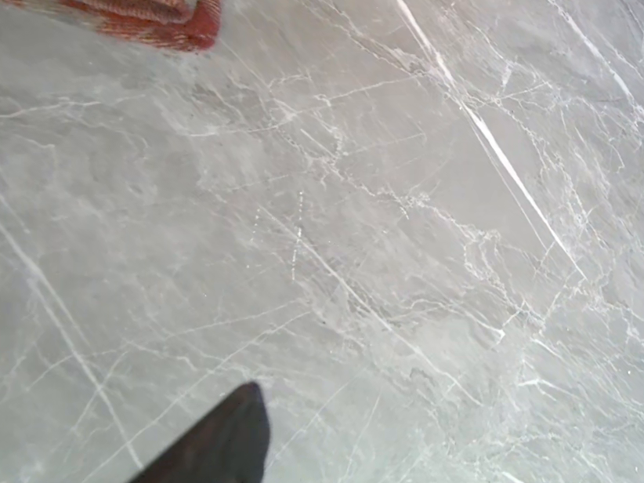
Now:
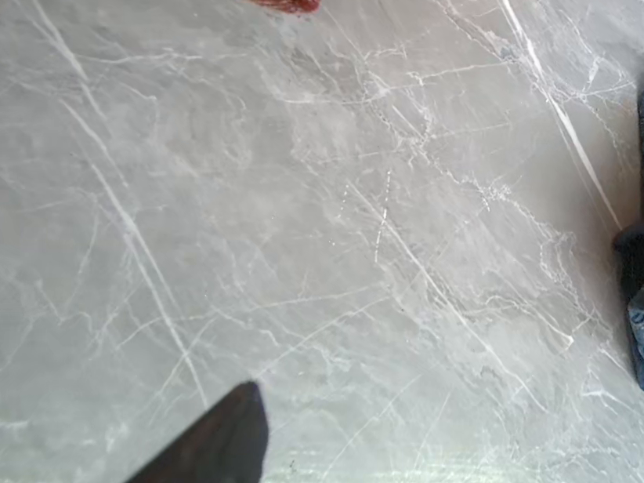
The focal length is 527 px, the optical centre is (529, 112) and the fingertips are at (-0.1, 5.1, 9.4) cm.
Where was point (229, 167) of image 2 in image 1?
[134, 204]
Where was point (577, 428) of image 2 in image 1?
[514, 418]
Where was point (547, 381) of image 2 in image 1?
[480, 376]
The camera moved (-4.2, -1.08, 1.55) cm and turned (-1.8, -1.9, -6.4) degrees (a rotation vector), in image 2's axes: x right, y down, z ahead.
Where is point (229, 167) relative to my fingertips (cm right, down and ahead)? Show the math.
Match in image 1: (134, 204)
Lens distortion: small
Without the rotation = (134, 204) rotated by (1.8, 1.9, 6.4) degrees = (155, 143)
Shift in x = 155 − 229 = -74 px
Pixels from centre = 155 − 529 = -374 px
Depth = (focal length × move right − pixels from centre × move ahead) ÷ shift = (527 × (-4.2) − (-374) × 1.55) ÷ (-74) = (-2213.4 − (-579.7)) ÷ (-74) = -1633.7 ÷ (-74) = 22.1 cm
Right of the camera = (x − centre x) × depth ÷ focal length = (229 − 529) × 22.1 ÷ 527 = -12.6 cm
Down from the camera = (y − centre y) × depth ÷ focal length = (167 − 112) × 22.1 ÷ 527 = 2.3 cm
Offset = (right, down, depth) − fingertips = (-12.6, 2.3, 22.1) − (-0.1, 5.1, 9.4) = (-12.5, -2.8, 12.7) cm
Between the fingers? no
